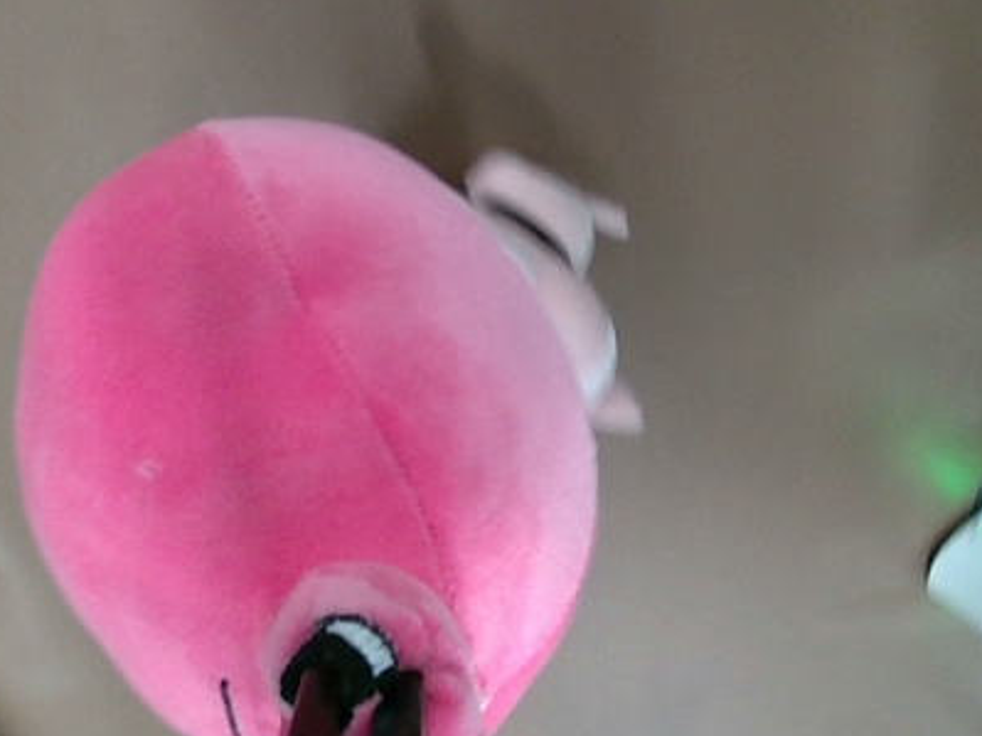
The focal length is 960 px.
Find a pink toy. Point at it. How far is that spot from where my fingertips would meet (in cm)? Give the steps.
Where the fingertips would meet: at (361, 720), depth: about 16.4 cm
Pink toy: at (284, 419), depth: about 17.6 cm
Ahead = object depth - fingertip depth = 17.6 - 16.4 = 1.2 cm
Right of the fingertips: about -1.5 cm
Down from the fingertips: about -5.1 cm
Total distance = sqrt(ahead^2 + right^2 + down^2) = sqrt(1.2^2 + (-1.5)^2 + (-5.1)^2) = 5.4 cm
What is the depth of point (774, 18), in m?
0.61
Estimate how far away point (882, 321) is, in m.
0.80
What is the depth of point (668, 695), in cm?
107.6
